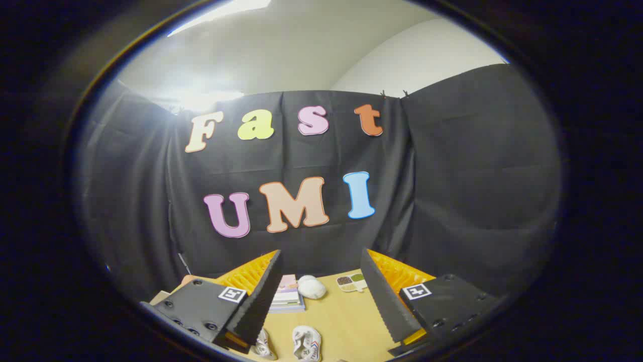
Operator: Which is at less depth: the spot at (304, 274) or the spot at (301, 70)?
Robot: Of the spot at (304, 274) and the spot at (301, 70), the one in front from the camera's view is the spot at (304, 274).
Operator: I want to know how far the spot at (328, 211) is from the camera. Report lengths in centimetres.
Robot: The camera depth at the spot at (328, 211) is 94.0cm.
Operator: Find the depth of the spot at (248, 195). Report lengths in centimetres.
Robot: The spot at (248, 195) sits 85.3cm from the camera.
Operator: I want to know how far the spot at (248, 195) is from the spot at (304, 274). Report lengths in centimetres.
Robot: Between the spot at (248, 195) and the spot at (304, 274), the distance is 63.2cm.
